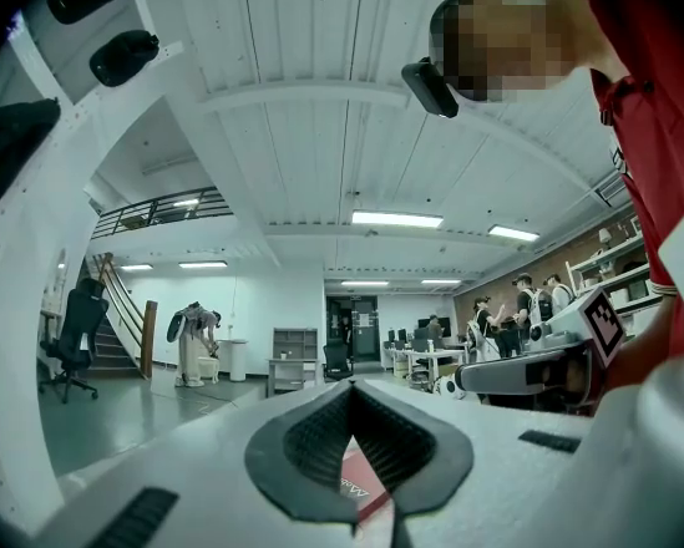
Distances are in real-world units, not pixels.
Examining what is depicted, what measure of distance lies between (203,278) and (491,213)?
240.57 inches

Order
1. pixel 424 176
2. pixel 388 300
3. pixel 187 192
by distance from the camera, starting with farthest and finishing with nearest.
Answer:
pixel 388 300 → pixel 187 192 → pixel 424 176

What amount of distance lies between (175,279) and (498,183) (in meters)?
6.683

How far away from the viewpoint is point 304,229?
3.090 metres

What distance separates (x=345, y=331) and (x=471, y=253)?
3941 millimetres

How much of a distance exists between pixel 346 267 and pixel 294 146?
3.405 m

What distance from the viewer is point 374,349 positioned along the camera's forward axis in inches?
199.89

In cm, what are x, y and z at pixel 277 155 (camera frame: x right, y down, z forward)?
(-72.2, -133.8, 189.1)

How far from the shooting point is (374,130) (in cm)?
165.3

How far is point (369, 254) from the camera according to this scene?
14.075 feet

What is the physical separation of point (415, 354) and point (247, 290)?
3820 mm

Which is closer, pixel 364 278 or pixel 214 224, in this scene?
pixel 214 224

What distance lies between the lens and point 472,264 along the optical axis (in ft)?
15.600

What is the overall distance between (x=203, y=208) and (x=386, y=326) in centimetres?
539.0

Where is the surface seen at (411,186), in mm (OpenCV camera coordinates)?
(932, -1204, 2364)

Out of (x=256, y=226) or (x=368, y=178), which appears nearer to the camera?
(x=368, y=178)

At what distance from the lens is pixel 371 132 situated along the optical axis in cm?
168.3

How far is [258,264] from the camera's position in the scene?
420.7cm

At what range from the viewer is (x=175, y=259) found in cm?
381.7

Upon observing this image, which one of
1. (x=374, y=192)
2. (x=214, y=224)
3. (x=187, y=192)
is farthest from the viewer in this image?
(x=187, y=192)

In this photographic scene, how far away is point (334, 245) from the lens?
389.1cm

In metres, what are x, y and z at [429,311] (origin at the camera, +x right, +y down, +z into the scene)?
(2.707, 1.156, 5.425)

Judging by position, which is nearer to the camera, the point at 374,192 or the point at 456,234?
the point at 374,192
